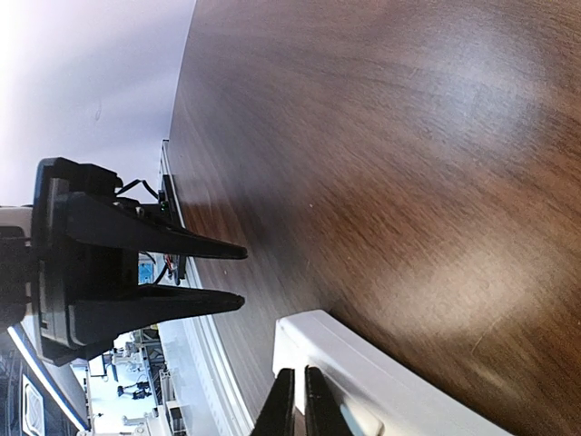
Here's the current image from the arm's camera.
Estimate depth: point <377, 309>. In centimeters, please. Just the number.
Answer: 10.0
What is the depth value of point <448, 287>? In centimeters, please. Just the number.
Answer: 7.6
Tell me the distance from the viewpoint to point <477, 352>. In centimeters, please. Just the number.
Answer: 6.6
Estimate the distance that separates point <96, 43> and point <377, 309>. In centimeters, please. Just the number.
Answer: 56.1
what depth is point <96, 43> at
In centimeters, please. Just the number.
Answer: 38.5
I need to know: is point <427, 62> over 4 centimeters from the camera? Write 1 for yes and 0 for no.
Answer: 1
